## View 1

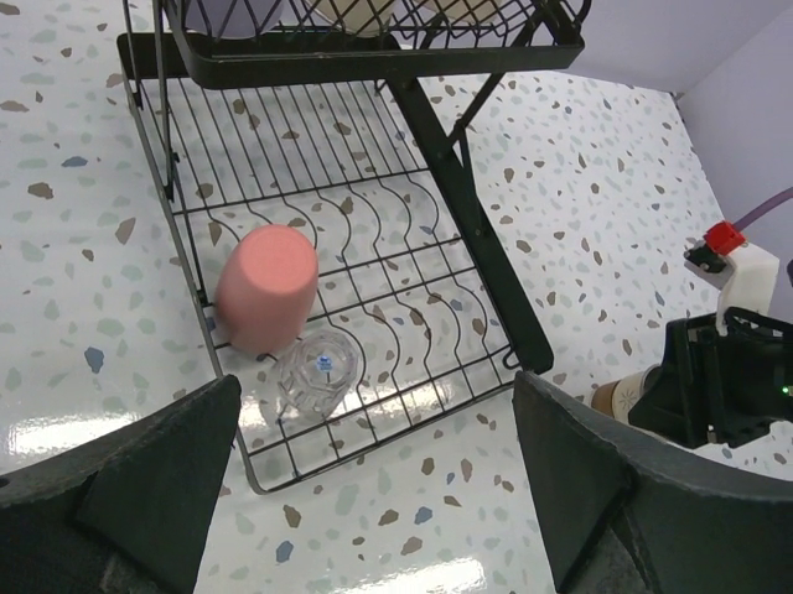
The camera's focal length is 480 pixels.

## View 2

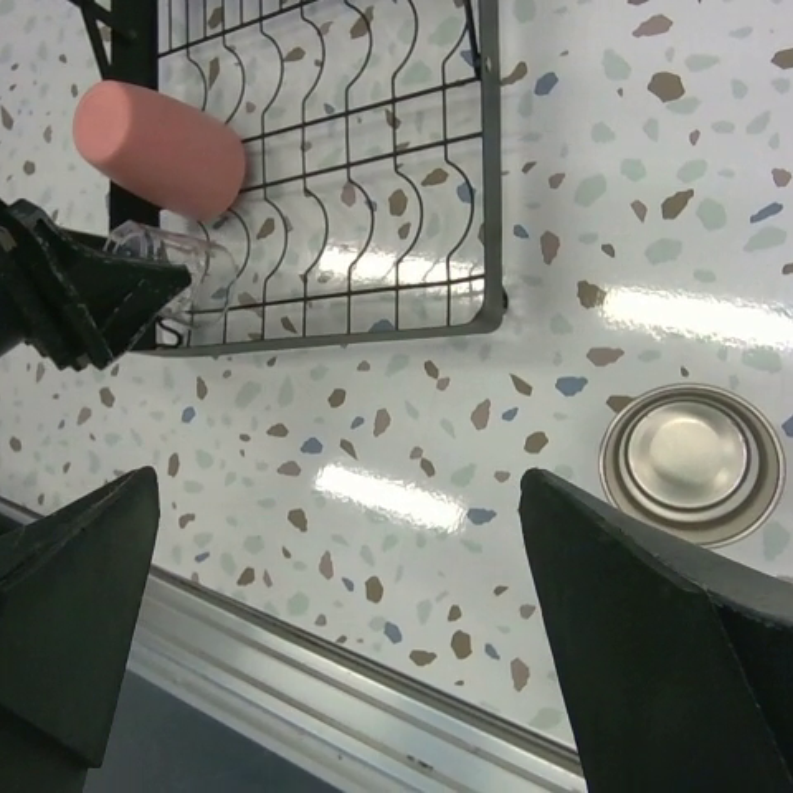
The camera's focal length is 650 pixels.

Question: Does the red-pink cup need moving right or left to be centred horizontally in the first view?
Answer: right

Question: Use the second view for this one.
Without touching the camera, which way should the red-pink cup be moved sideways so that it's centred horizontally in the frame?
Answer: right

